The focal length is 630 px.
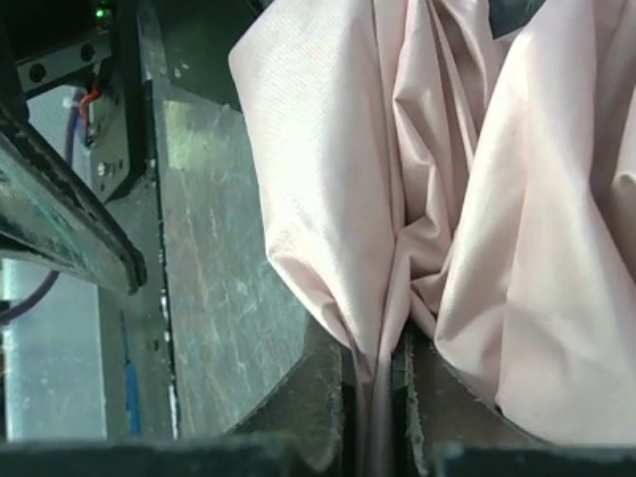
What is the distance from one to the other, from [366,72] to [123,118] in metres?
0.28

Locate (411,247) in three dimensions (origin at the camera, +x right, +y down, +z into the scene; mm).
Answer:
(17, 2, 111)

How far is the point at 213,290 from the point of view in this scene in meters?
0.28

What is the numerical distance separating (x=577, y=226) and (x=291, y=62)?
0.207 feet

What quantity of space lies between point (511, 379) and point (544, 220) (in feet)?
0.08

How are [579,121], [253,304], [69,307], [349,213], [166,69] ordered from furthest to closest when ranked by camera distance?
[69,307]
[253,304]
[166,69]
[349,213]
[579,121]

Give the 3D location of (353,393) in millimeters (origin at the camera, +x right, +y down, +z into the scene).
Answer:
(5, 23, 93)

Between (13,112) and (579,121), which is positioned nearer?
(579,121)

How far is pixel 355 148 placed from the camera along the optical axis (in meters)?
0.11

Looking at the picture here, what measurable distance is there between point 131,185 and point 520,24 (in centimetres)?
28.2

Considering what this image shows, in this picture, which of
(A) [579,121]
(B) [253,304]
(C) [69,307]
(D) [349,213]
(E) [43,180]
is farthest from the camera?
(C) [69,307]

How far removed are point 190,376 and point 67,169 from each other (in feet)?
0.60

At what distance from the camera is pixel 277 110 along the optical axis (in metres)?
0.12

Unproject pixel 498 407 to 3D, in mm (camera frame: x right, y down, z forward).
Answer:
(29, 27, 96)

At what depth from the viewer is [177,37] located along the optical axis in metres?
0.21

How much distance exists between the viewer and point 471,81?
0.11m

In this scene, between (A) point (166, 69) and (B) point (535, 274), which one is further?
(A) point (166, 69)

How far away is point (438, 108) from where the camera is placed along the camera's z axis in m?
0.11

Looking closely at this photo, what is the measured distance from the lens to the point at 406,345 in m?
0.11

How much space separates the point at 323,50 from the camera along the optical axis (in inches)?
4.54

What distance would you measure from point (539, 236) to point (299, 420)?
45 millimetres

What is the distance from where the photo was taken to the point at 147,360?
350 mm

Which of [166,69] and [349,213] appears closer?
[349,213]
